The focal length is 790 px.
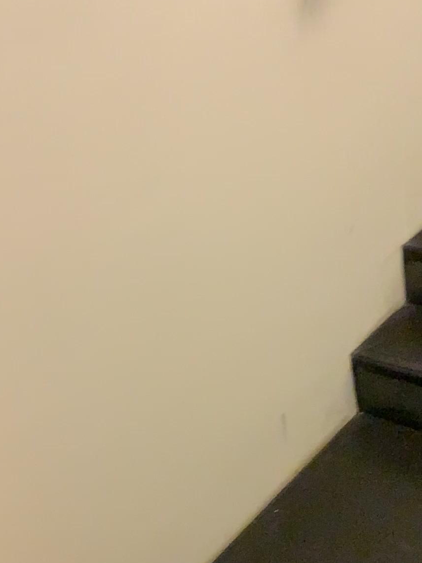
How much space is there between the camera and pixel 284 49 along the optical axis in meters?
1.53

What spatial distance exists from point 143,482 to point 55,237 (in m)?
0.52

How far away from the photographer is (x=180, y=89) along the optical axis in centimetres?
135

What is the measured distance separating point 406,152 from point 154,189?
841 mm

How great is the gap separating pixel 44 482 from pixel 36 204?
1.49 ft

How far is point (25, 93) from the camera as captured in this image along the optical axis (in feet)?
3.70

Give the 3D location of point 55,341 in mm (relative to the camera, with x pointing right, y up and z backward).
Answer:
(-246, -95, -1245)

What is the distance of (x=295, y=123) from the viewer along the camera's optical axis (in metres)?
1.60

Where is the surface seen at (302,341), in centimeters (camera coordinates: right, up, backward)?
(21, -13, -176)

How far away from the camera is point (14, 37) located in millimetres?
1101

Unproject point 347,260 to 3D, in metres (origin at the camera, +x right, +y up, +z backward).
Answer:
(0.32, 0.05, -1.83)

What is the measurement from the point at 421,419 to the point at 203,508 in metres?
0.59

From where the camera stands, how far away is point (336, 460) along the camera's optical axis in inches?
73.2

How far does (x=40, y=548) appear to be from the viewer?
129 cm

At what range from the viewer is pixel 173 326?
1441 mm

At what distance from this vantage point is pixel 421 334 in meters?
1.94
